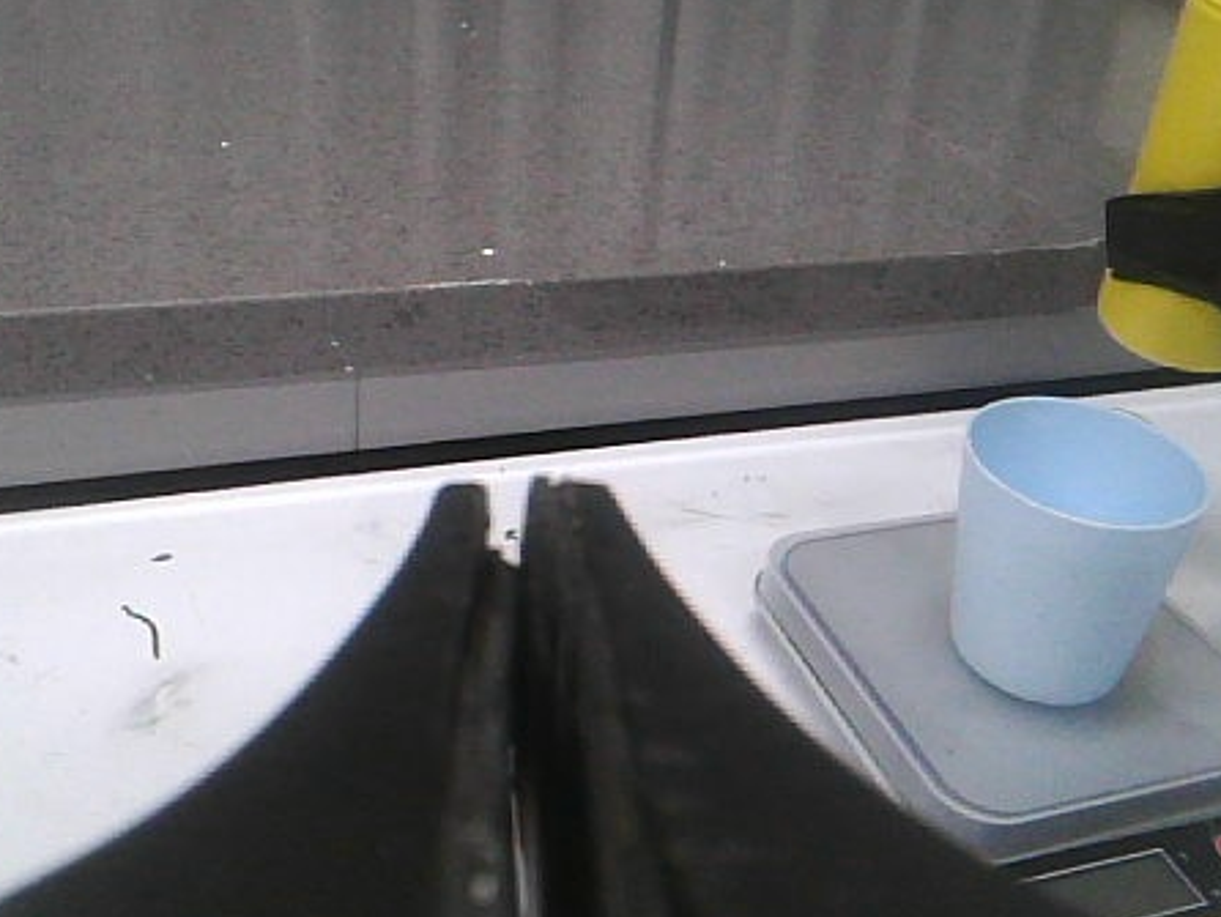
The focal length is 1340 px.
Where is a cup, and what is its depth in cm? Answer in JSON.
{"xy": [1036, 622], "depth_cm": 43.9}
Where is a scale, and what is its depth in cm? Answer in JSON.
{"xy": [1164, 806], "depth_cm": 43.0}
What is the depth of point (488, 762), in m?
0.08
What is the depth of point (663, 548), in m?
0.59
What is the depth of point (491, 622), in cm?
10.1
